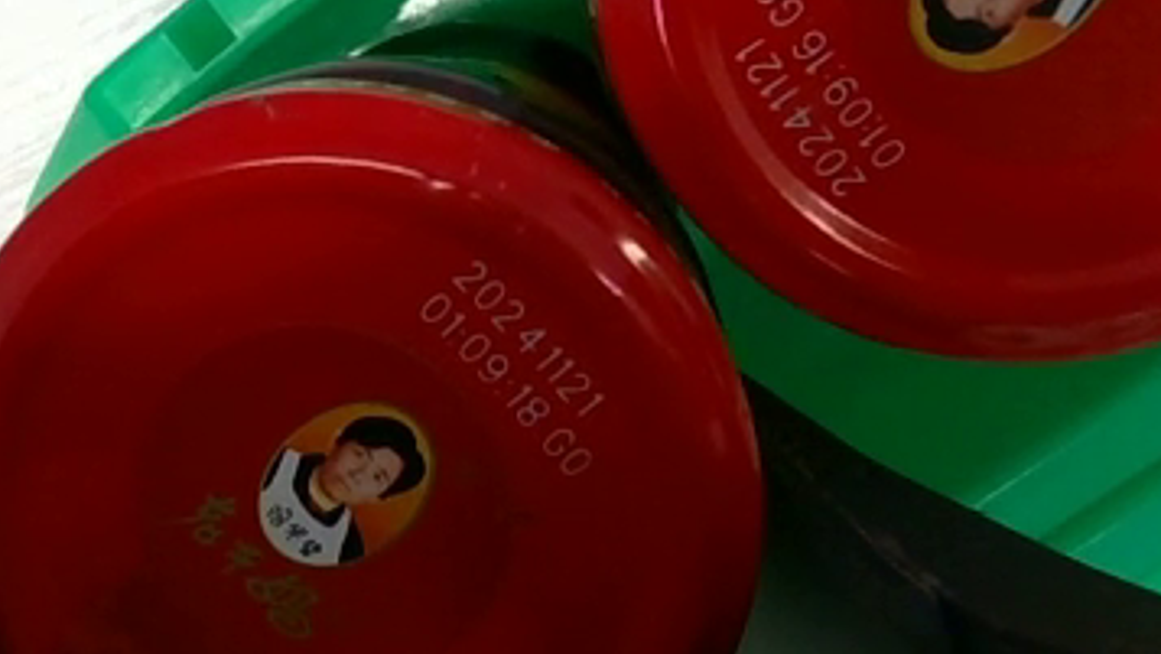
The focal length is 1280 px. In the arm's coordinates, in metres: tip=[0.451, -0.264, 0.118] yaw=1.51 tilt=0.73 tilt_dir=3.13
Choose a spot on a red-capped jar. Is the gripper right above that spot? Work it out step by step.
Red-capped jar: at (346, 512)
Going straight down, the gripper lands at: (383, 383)
Gap right in the image ≈ 0.002 m
Gap up in the image ≈ 0.002 m
Image right, in the arm's axes = (cos(yaw), sin(yaw)) = (cos(1.51), sin(1.51)) = (0.061, 0.998)
Image up, in the arm's axes = (-sin(yaw), cos(yaw)) = (-0.998, 0.061)
Move = gap right * image right + gap up * image up = 0.002 * (0.061, 0.998) + 0.002 * (-0.998, 0.061) = (-0.002, 0.002) m
Target = tip + move = (0.451, -0.264) + (-0.002, 0.002) = (0.449, -0.262) m
Length of the move = sqrt((-0.002)^2 + 0.002^2) = 0.003 m
Lined up (within 0.02 m)? 0.003 < 0.02, so yes
